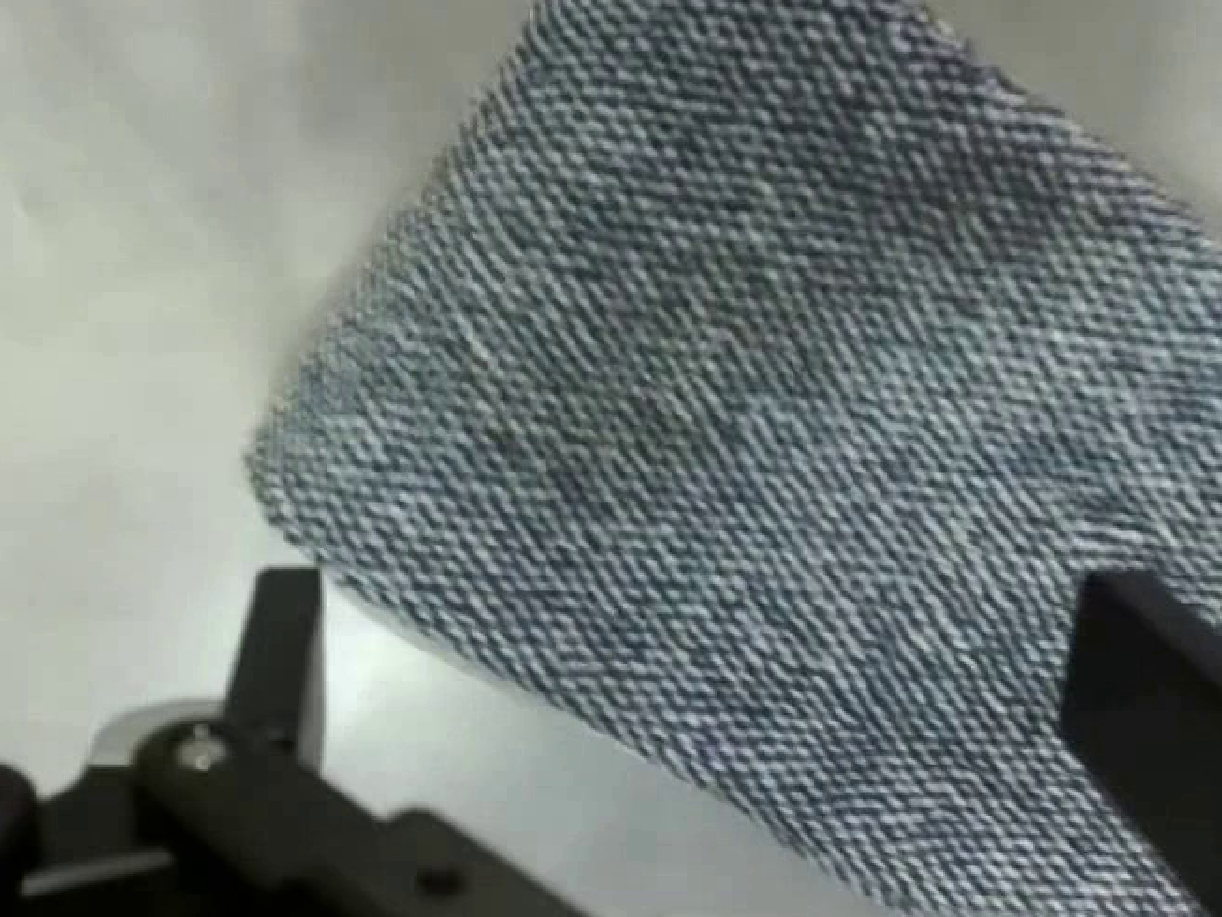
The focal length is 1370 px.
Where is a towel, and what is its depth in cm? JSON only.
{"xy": [792, 365], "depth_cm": 27.6}
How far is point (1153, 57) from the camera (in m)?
0.281
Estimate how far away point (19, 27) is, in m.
0.286
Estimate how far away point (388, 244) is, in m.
0.279
